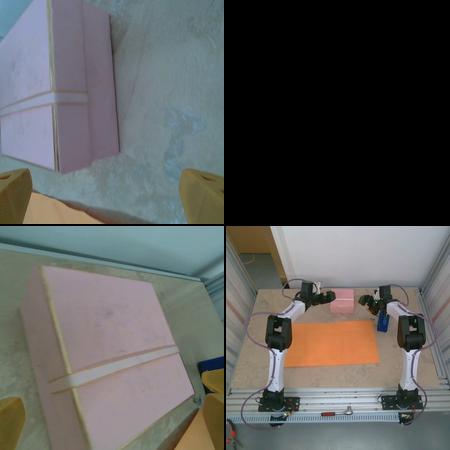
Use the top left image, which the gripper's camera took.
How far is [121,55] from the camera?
0.587ft

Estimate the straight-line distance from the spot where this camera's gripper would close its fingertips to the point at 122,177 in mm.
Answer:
93

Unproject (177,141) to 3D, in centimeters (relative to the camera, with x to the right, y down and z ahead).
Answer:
(4.9, 2.3, 14.2)

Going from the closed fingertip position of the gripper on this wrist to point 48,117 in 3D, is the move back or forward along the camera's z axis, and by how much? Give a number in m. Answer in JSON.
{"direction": "forward", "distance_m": 0.047}

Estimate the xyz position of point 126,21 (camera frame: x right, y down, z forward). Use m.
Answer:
(0.013, -0.086, 0.174)

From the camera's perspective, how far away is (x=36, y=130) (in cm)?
15.7

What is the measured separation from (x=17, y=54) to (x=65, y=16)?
0.250 feet

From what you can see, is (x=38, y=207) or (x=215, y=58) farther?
(x=38, y=207)

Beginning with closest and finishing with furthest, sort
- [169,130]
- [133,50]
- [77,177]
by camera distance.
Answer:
[169,130] < [133,50] < [77,177]

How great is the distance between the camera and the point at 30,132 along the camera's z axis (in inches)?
6.48

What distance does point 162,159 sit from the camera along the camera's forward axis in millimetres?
151

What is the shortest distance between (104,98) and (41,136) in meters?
0.066

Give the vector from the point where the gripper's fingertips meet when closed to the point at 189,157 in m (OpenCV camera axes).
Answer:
(0.059, -0.001, 0.042)

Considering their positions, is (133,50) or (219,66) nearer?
(219,66)

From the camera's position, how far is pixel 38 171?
317 millimetres

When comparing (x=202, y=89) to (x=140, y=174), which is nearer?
(x=202, y=89)

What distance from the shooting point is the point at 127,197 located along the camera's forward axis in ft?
0.579

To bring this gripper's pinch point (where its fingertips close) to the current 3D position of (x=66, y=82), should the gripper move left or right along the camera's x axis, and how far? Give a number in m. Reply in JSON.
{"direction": "left", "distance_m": 0.032}

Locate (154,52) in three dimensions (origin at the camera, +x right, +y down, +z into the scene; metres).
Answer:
(0.035, -0.049, 0.154)

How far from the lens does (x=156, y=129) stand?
154 mm

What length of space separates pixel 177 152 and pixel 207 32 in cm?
8.7

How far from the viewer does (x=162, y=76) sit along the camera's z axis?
0.488 feet

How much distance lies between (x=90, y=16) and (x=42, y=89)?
0.083 metres

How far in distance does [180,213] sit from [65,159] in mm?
96

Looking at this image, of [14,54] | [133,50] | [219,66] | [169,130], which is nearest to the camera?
[219,66]

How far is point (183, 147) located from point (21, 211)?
0.365 feet

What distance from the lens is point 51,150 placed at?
137mm
